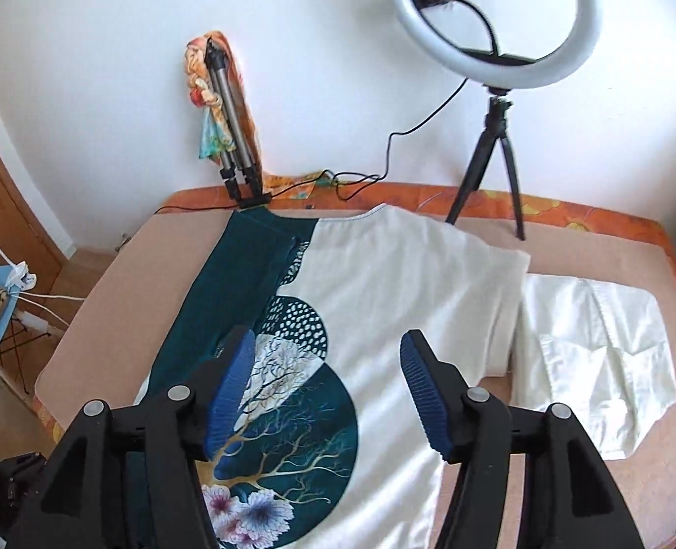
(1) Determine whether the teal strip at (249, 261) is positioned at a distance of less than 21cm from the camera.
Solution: No
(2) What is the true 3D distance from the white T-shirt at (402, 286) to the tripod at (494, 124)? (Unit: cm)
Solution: approx 24.8cm
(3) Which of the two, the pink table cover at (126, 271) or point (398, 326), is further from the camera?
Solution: the pink table cover at (126, 271)
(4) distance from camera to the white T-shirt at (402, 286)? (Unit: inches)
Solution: Approximately 15.0in.
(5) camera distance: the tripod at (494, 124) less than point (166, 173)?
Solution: Yes
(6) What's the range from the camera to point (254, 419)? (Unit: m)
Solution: The depth is 0.295m.
